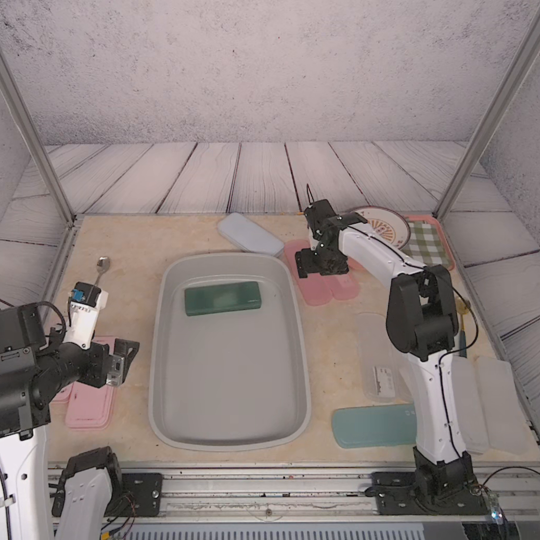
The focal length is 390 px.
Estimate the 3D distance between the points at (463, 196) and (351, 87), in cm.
51.0
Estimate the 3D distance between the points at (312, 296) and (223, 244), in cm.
29.9
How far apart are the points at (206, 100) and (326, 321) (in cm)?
63.5
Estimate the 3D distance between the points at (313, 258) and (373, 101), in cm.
42.8
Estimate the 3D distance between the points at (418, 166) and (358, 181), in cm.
17.2
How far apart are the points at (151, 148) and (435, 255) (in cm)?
85.1
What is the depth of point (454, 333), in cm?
62.0
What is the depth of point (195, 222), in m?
1.232
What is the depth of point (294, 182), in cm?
118.4
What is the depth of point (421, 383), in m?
0.630
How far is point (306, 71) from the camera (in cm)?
93.2
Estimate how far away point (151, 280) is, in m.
1.089
